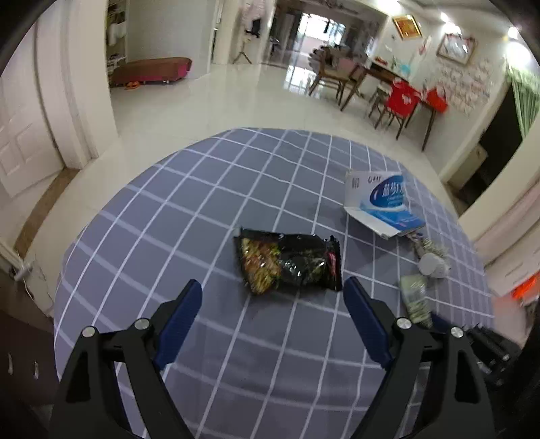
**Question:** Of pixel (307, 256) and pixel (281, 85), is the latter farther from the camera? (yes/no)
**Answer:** yes

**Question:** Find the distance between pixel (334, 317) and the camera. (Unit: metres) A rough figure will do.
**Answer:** 0.14 metres

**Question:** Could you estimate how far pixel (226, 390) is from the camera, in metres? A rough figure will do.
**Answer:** 0.10 metres

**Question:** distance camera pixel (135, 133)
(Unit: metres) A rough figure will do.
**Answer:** 1.42 metres

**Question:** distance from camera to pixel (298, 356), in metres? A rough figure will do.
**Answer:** 0.12 metres

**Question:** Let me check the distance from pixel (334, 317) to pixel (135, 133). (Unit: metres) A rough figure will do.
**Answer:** 2.00 metres

